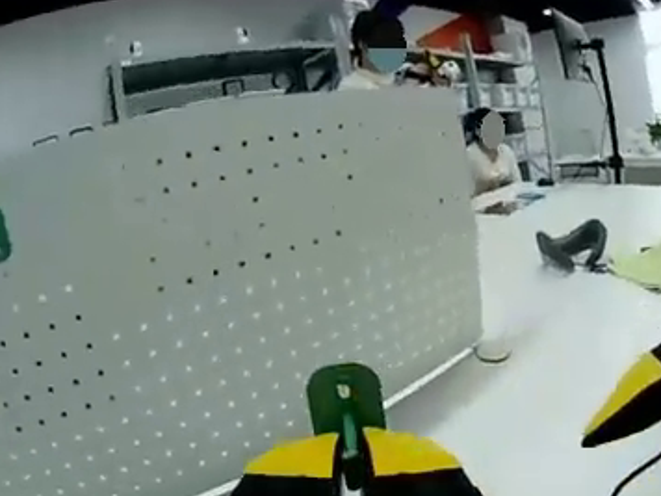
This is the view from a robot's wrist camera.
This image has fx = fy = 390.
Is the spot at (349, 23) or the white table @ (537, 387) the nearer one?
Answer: The white table @ (537, 387).
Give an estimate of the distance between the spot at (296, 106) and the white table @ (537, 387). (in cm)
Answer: About 42.9 cm apart.
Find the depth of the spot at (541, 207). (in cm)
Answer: The spot at (541, 207) sits about 131.6 cm away.
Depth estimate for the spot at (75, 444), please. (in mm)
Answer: Approximately 271 mm.
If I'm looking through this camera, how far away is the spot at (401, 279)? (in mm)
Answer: Roughly 452 mm.
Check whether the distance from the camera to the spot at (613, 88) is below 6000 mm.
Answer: Yes
